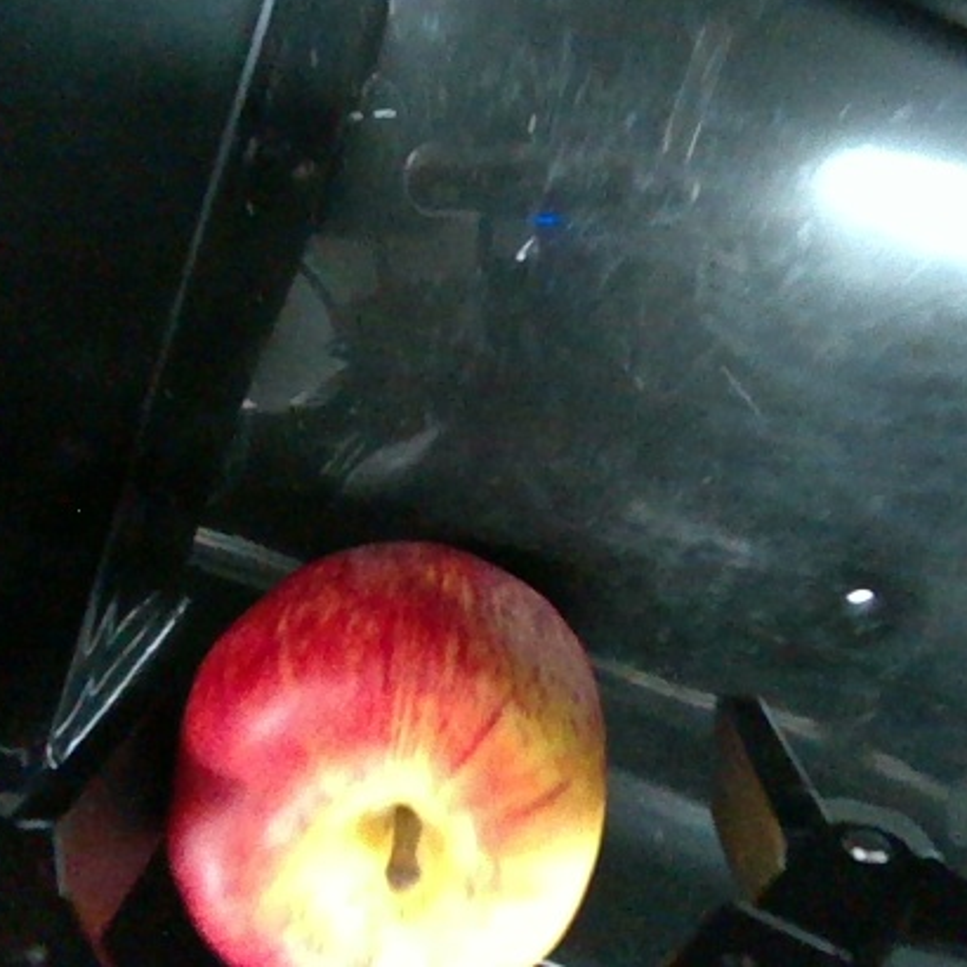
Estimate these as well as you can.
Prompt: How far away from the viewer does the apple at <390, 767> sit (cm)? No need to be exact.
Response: 13

